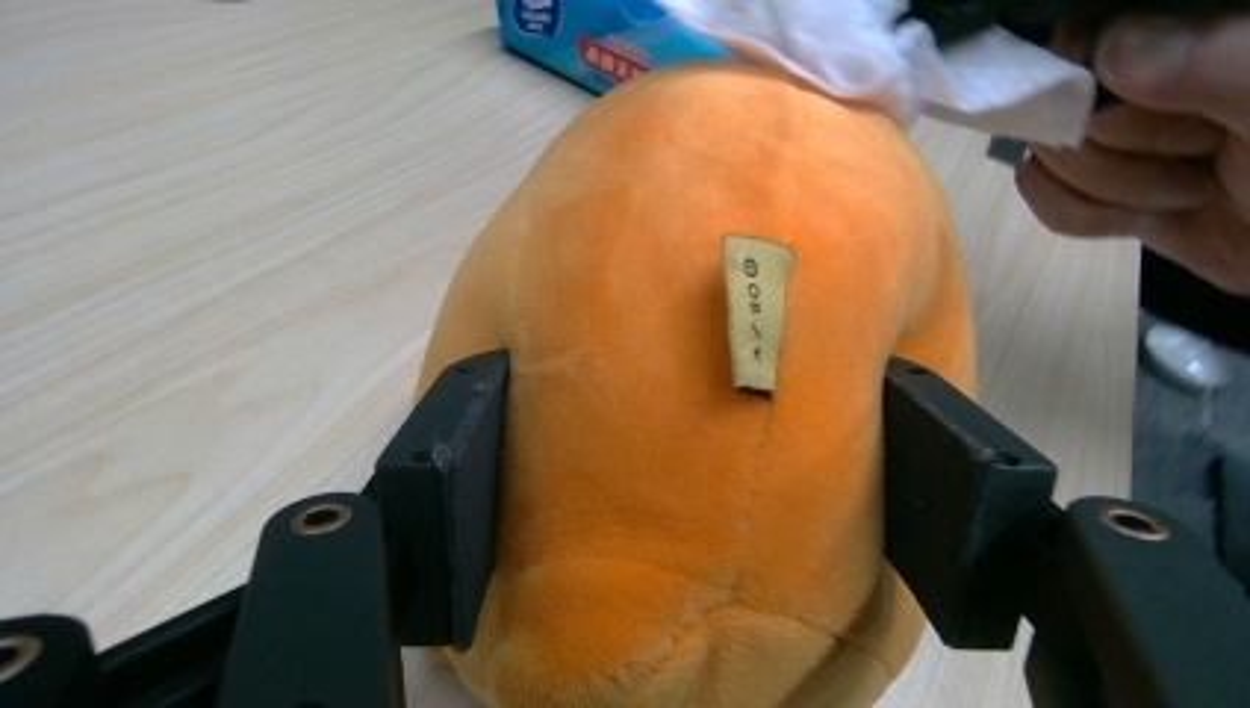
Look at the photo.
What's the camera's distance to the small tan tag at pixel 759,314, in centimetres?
About 7.8 cm.

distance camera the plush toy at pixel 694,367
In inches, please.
About 3.1 in.

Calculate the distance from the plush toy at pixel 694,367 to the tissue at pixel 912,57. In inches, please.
About 3.4 in.

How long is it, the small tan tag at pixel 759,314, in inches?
About 0.8 in.

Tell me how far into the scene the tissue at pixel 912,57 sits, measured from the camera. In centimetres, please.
About 12.2 cm.

